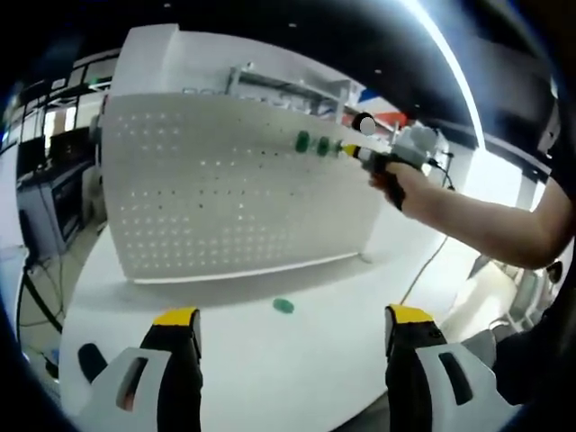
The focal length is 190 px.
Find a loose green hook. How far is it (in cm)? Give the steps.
Location: (283, 306)
Opposite edges: (272, 302), (294, 309)
Apparent size = √((294 − 272)² + (309 − 302)²) = 23 px
Actual size ≈ 4.7 cm
Depth = focal length × actual size / apparent size = 190 × 4.7 / 23 = 38.8 cm
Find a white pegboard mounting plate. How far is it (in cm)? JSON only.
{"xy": [225, 198], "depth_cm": 32.9}
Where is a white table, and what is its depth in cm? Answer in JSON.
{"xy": [270, 368], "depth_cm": 24.0}
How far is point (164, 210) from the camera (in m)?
0.280
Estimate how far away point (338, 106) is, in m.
2.348
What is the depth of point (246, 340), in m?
0.281
